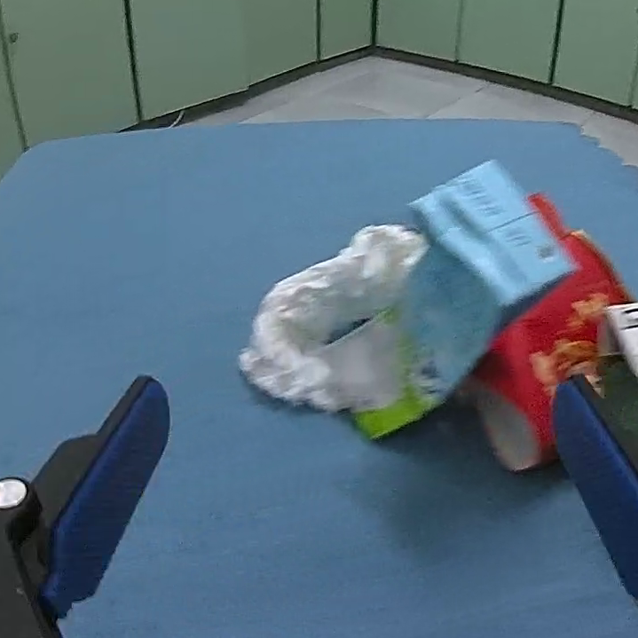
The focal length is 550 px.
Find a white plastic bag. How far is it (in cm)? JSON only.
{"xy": [305, 358], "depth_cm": 24.8}
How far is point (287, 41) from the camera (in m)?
2.110
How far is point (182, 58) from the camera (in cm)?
172.3
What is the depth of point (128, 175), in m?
0.424
